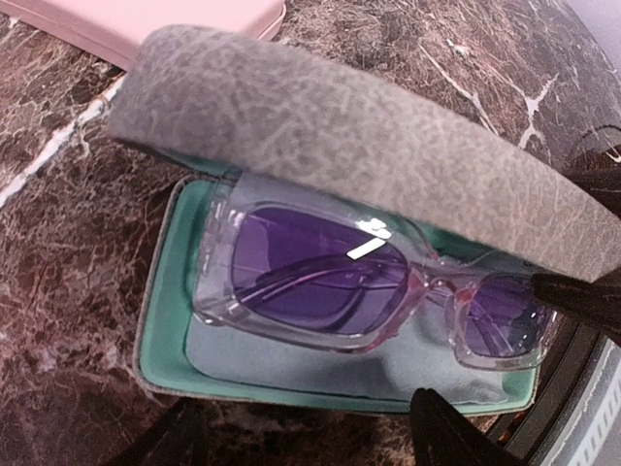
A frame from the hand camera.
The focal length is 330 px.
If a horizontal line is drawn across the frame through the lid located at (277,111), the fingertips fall below it.
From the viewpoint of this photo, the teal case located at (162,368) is 9.2cm away.
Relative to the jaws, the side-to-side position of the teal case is 4.6cm to the left.
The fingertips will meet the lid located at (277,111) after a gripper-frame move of 0.5cm to the left, 8.5cm up and 2.4cm back.
